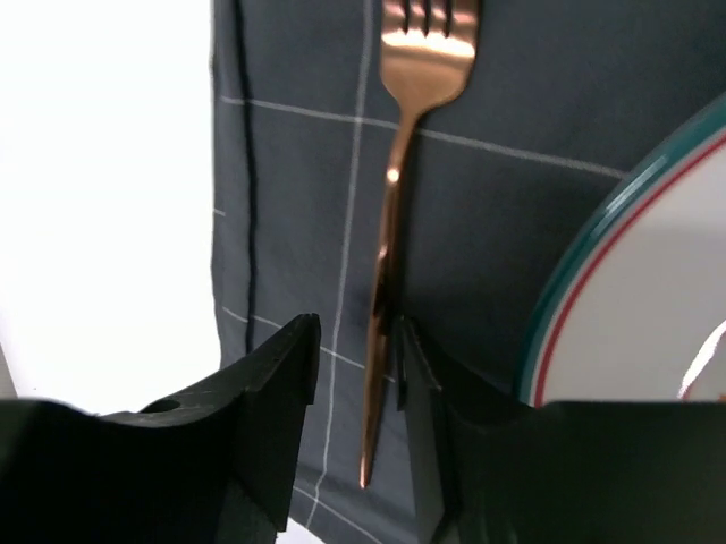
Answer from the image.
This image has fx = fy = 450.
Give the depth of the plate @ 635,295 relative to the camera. The camera is 10.3cm from the plate @ 635,295.
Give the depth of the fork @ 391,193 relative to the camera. The camera is 13.5cm from the fork @ 391,193.
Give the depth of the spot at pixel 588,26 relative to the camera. The camera is 9.6cm from the spot at pixel 588,26.
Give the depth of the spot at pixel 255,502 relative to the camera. The camera is 8.0cm from the spot at pixel 255,502.
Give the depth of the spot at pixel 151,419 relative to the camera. The camera is 6.3cm from the spot at pixel 151,419.
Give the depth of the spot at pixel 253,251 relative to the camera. The camera is 17.8cm from the spot at pixel 253,251.
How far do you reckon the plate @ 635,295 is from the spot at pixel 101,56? roughly 22.7cm
